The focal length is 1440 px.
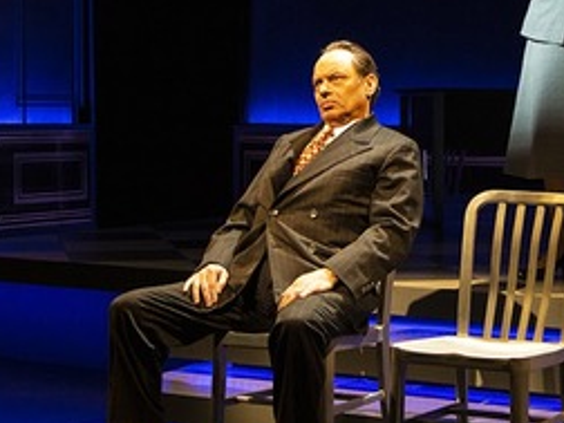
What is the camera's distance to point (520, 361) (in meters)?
3.18

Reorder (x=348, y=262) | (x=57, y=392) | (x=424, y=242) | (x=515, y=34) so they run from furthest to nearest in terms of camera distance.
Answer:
(x=515, y=34), (x=424, y=242), (x=57, y=392), (x=348, y=262)

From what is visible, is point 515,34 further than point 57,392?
Yes

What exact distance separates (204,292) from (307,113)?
6620 mm

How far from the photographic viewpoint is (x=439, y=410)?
142 inches

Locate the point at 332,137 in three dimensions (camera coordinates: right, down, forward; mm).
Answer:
(131, -192, 3743)

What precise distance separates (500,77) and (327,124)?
19.1ft

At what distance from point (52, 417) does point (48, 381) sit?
0.61m

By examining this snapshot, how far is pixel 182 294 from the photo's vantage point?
11.9ft

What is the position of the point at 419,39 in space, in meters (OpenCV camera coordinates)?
(0.93, -1.17, 9.69)

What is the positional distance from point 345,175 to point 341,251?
0.20m

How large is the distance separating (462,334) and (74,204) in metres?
6.42

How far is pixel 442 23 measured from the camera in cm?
959

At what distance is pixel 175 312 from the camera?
3.59 m

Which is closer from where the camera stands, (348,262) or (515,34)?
(348,262)

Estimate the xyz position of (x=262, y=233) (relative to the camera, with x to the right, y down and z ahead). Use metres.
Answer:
(-0.05, 0.06, 3.73)

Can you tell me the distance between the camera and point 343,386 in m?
4.48

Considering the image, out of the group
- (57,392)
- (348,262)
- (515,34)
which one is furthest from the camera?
(515,34)

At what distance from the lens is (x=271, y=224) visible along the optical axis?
3.69 metres

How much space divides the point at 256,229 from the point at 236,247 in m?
0.07

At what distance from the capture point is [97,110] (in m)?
9.68

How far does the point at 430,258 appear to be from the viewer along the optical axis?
5.35 m
